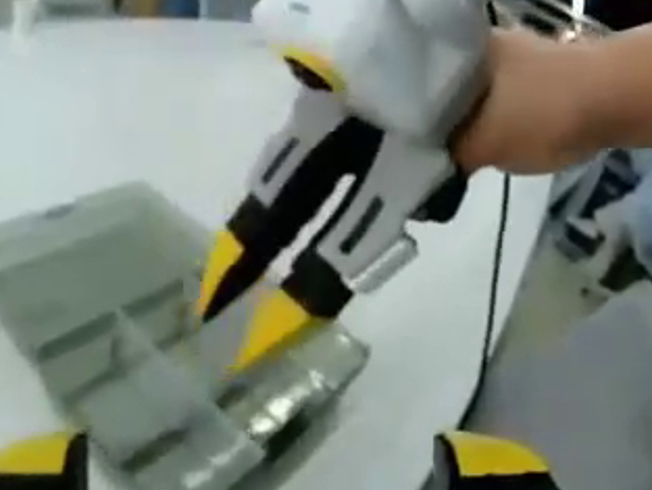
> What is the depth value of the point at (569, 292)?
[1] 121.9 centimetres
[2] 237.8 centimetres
2
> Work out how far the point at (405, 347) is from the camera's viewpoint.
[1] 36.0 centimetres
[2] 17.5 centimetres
1
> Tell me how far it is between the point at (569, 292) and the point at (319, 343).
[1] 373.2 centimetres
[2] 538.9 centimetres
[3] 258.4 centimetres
3
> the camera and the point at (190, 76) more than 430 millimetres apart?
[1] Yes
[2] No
1
